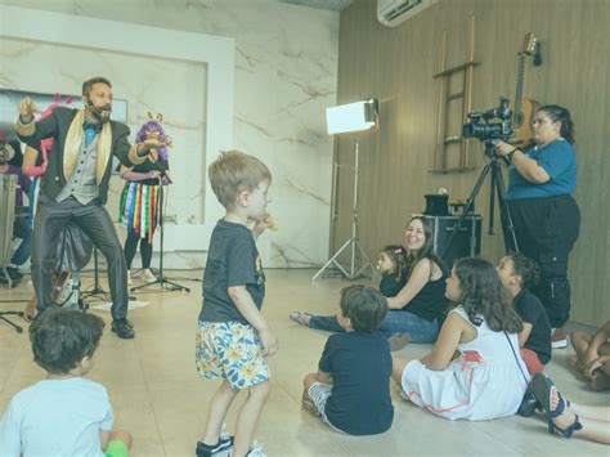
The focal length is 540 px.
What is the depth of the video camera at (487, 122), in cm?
331.1
